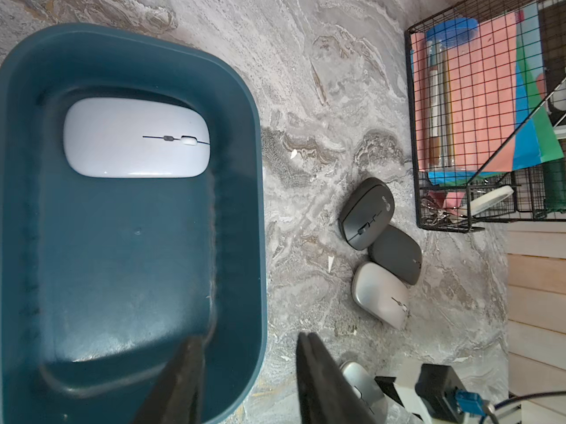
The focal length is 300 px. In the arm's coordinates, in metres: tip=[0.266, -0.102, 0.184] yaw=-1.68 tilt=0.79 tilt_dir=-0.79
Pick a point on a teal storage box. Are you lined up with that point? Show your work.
Teal storage box: at (128, 253)
Where the gripper would land if it went straight down: (136, 265)
Error right in the image ≈ -0.007 m
Error up in the image ≈ 0.010 m
Image right, in the arm's axes = (cos(yaw), sin(yaw)) = (cos(-1.68), sin(-1.68)) = (-0.109, -0.994)
Image up, in the arm's axes = (-sin(yaw), cos(yaw)) = (0.994, -0.109)
Move = error right · image right + error up · image up = -0.007 · (-0.109, -0.994) + 0.010 · (0.994, -0.109) = (0.011, 0.006) m
New position = tip + move = (0.266, -0.102) + (0.011, 0.006) = (0.277, -0.096) m
Length of the move = √(0.011² + 0.006²) = 0.013 m
Lined up (within 0.02 m)? 0.013 < 0.02, so yes
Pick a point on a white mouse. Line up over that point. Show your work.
White mouse: at (136, 138)
Where the gripper would land if it went straight down: (136, 265)
Error right in the image ≈ -0.009 m
Error up in the image ≈ 0.093 m
Image right, in the arm's axes = (cos(yaw), sin(yaw)) = (cos(-1.68), sin(-1.68)) = (-0.109, -0.994)
Image up, in the arm's axes = (-sin(yaw), cos(yaw)) = (0.994, -0.109)
Move = error right · image right + error up · image up = -0.009 · (-0.109, -0.994) + 0.093 · (0.994, -0.109) = (0.093, -0.001) m
New position = tip + move = (0.266, -0.102) + (0.093, -0.001) = (0.359, -0.103) m
Length of the move = √(0.093² + (-0.001)²) = 0.093 m
Already lined up (within 0.02 m)? 0.093 ≥ 0.02, so no
